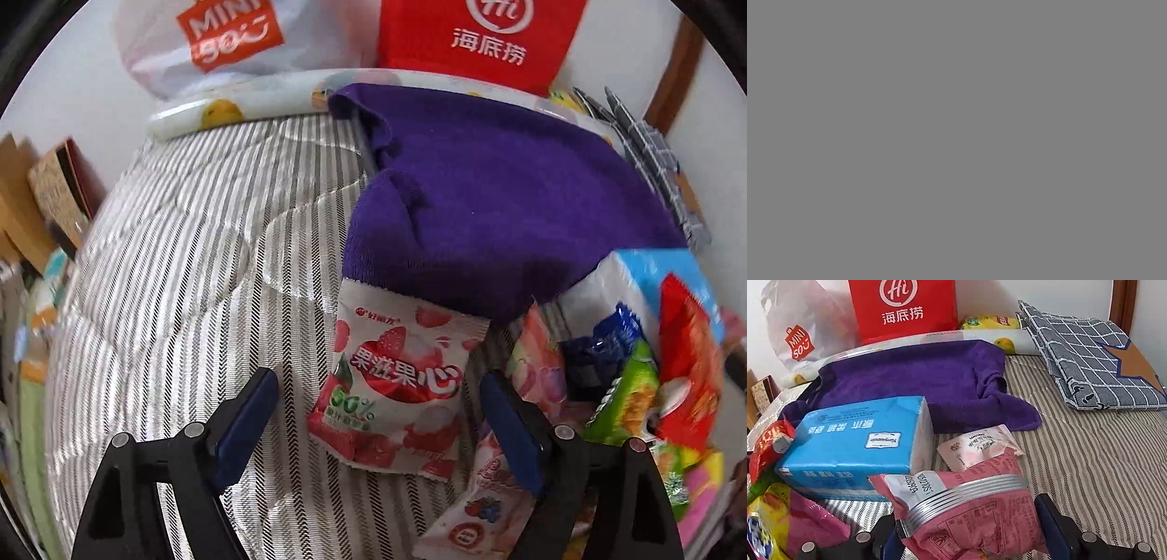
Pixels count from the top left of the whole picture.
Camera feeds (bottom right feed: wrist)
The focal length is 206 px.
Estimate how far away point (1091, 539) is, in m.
0.07
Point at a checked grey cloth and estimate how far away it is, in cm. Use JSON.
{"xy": [1096, 355], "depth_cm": 31.5}
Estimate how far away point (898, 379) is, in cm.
31.4
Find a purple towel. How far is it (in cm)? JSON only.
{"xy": [919, 379], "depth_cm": 30.8}
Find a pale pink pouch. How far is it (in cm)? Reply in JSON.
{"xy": [979, 445], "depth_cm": 18.9}
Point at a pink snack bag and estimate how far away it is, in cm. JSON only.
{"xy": [973, 517], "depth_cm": 7.9}
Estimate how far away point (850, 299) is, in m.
0.38
